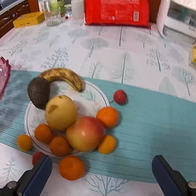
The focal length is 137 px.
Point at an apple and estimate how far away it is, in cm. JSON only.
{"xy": [84, 132], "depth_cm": 22.2}
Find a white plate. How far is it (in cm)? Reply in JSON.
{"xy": [99, 96], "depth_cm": 32.9}
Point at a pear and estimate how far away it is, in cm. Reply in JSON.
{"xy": [61, 112], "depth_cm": 24.6}
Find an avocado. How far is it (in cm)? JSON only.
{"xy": [38, 92], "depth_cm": 27.9}
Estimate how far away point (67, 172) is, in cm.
21.6
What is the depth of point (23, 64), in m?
0.386
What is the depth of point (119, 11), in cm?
44.7
